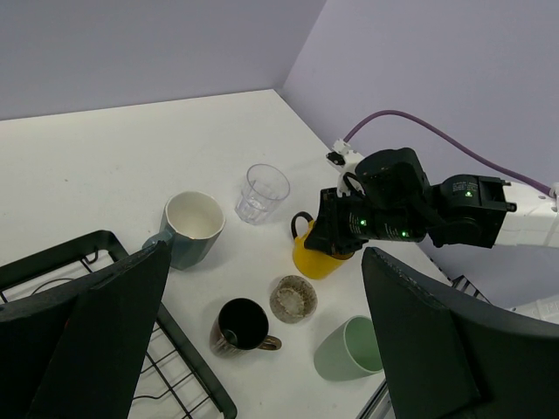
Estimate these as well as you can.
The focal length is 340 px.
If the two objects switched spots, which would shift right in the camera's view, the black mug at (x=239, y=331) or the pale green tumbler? the black mug
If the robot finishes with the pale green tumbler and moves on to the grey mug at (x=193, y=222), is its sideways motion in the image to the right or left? left
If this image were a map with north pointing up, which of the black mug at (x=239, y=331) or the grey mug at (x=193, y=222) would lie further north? the grey mug
